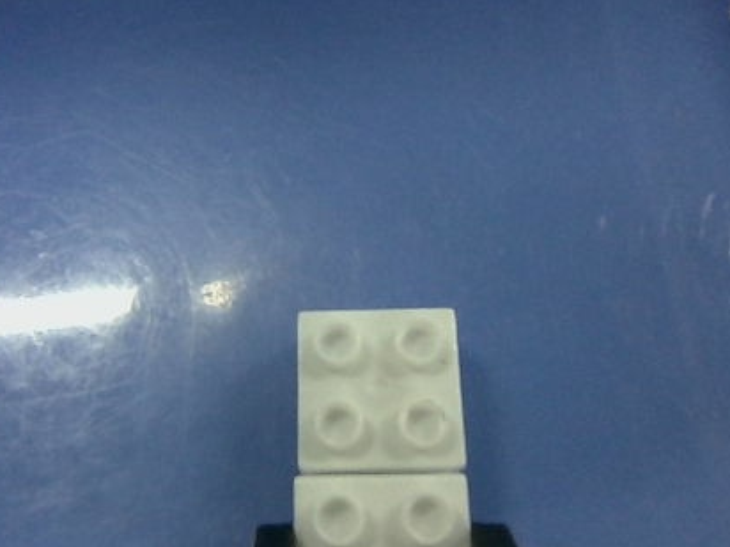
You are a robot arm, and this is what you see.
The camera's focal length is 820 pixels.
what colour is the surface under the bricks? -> The surface is blue.
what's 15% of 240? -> 15% of 240 is 36.
Please tell me the depth of the white blocks seen at x=381, y=388 as seen from the camera. I need it in cm. -> 16.0 cm from the camera.
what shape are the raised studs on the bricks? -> round, with dished tops
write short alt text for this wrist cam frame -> Two studded toy bricks end to end on a shiny, scuffed surface, one cut off by the bottom edge.
